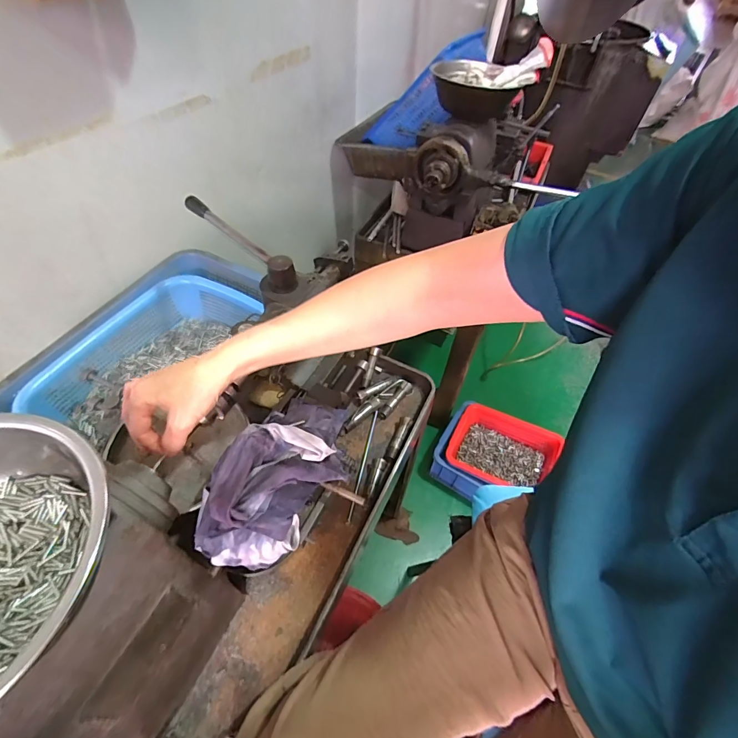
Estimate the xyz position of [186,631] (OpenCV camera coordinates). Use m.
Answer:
(-0.185, 0.266, 0.391)

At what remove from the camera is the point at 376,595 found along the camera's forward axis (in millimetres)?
1107

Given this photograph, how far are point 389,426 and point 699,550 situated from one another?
18.75 inches

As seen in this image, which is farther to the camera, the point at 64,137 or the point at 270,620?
the point at 64,137

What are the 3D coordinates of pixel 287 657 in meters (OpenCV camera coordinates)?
(-0.097, 0.343, 0.458)

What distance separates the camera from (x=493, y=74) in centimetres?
77.1

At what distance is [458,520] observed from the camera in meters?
0.580

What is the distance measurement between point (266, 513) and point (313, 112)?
105.7 centimetres

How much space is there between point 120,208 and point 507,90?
2.387 feet

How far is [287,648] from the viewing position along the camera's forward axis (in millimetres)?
464

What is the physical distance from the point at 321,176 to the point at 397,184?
221mm

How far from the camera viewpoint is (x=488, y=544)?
0.401 metres

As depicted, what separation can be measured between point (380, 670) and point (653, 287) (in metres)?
0.365

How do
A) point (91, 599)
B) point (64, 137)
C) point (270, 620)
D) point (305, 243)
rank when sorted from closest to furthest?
point (91, 599), point (270, 620), point (64, 137), point (305, 243)

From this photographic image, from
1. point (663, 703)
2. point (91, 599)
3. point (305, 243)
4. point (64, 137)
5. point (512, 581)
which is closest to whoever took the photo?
point (663, 703)

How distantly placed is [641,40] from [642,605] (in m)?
2.217

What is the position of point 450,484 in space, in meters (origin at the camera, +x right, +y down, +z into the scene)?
(0.268, 0.381, 1.270)

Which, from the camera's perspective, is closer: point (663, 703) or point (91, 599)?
point (663, 703)

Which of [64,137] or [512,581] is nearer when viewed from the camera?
[512,581]

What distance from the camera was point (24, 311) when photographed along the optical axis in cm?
60.6

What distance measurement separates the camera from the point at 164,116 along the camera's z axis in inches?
26.33

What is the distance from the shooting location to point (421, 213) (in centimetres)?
86.0

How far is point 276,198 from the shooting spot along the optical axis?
1.013m
